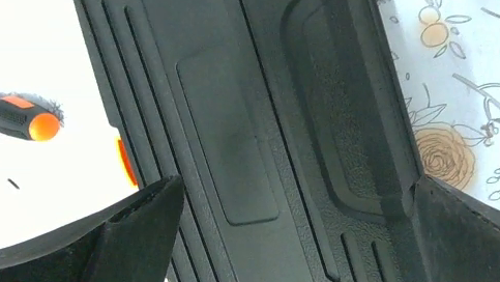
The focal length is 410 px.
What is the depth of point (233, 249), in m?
0.197
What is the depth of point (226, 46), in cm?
17.0
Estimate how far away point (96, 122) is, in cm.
30.4
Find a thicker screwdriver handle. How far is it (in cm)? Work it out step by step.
Pixel: (17, 117)
Edges: (4, 134), (17, 96)
Apparent size = √((17 - 4)² + (134 - 96)²) = 40 px
True size ≈ 3.0 cm
Depth = focal length · true size / apparent size = 410 · 3.0 / 40 = 30.8 cm
